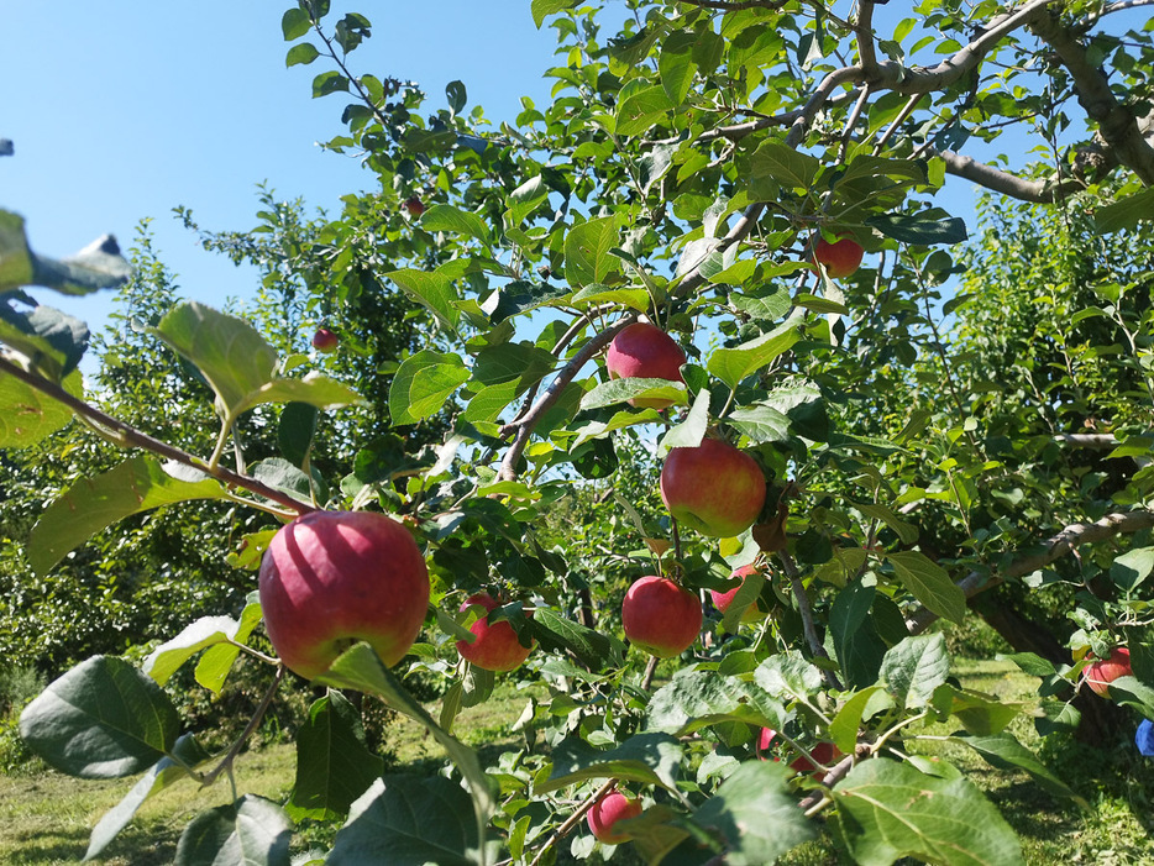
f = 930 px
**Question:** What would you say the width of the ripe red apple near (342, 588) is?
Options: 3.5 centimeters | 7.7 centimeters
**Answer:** 7.7 centimeters

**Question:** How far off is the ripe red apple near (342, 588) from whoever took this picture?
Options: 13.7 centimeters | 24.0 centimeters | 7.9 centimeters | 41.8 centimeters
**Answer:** 41.8 centimeters

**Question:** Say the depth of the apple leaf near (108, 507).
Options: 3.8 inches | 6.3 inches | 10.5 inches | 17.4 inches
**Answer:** 17.4 inches

